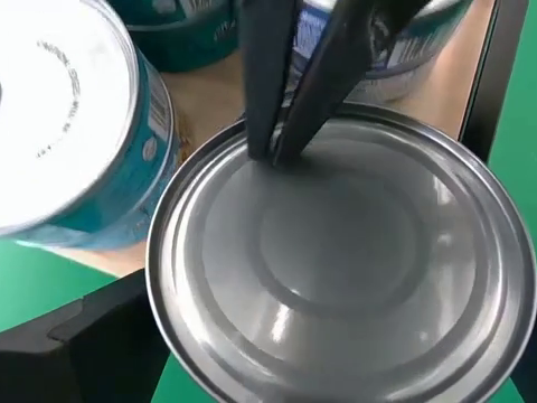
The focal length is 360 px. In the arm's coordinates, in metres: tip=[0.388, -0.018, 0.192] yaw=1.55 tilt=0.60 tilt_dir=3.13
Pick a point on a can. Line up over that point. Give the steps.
Can: pixel (342, 273)
Spot straight below the gripper: (330, 268)
Offset right in the picture ≈ 0.000 m
Offset up in the picture ≈ -0.004 m
Picture right, in the arm's axes = (cos(yaw), sin(yaw)) = (cos(1.55), sin(1.55)) = (0.021, 1.000)
Picture up, in the arm's axes = (-sin(yaw), cos(yaw)) = (-1.000, 0.021)
Move = offset right × picture right + offset up × picture up = 0.000 × (0.021, 1.000) + (-0.004) × (-1.000, 0.021) = (0.004, 0.000) m
Goal = tip + move = (0.388, -0.018) + (0.004, 0.000) = (0.392, -0.018) m
Distance to move = √(0.004² + 0.000²) = 0.004 m
Lined up already (within 0.02 m)? 0.004 < 0.02, so yes
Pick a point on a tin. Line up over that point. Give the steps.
Tin: pixel (397, 74)
Spot straight below the gripper: (330, 268)
Offset right in the picture ≈ 0.029 m
Offset up in the picture ≈ 0.076 m
Picture right, in the arm's axes = (cos(yaw), sin(yaw)) = (cos(1.55), sin(1.55)) = (0.021, 1.000)
Picture up, in the arm's axes = (-sin(yaw), cos(yaw)) = (-1.000, 0.021)
Move = offset right × picture right + offset up × picture up = 0.029 × (0.021, 1.000) + 0.076 × (-1.000, 0.021) = (-0.075, 0.031) m
Goal = tip + move = (0.388, -0.018) + (-0.075, 0.031) = (0.313, 0.013) m
Distance to move = √((-0.075)² + 0.031²) = 0.081 m
Lined up already (within 0.02 m)? 0.081 ≥ 0.02, so no
